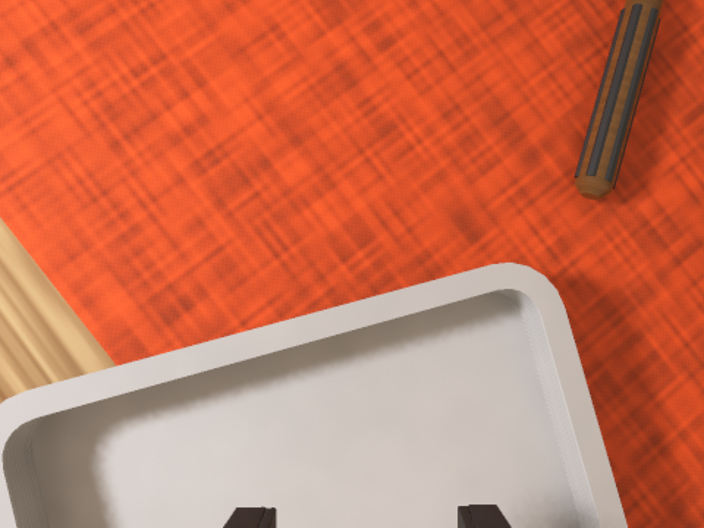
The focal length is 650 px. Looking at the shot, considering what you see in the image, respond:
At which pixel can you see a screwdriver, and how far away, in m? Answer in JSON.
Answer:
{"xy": [618, 99], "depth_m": 0.208}

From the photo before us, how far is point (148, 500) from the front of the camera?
0.20 m

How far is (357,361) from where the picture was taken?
8.06 inches

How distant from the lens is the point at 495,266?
191mm

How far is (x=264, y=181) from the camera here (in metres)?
0.21

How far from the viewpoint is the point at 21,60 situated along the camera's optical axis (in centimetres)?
21.0

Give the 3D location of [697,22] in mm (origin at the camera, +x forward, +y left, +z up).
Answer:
(225, -124, 87)

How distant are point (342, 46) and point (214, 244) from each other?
78 millimetres

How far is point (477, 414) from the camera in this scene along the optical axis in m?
0.20

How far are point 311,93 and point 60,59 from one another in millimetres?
79

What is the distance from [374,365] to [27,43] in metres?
0.15

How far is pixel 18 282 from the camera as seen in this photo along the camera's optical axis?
205 mm

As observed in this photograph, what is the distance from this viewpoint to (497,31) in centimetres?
22.0

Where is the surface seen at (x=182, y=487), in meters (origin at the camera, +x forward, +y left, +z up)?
(0.198, 0.051, -0.068)

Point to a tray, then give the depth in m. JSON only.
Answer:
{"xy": [321, 423], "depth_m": 0.202}

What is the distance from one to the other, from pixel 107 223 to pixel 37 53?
5.9 cm
